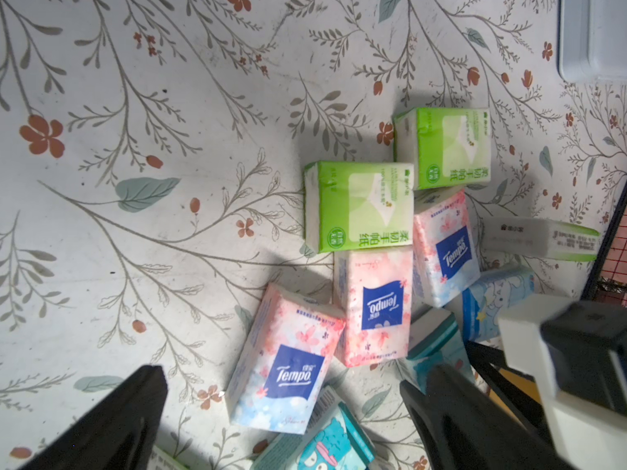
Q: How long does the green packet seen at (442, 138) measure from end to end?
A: 7 cm.
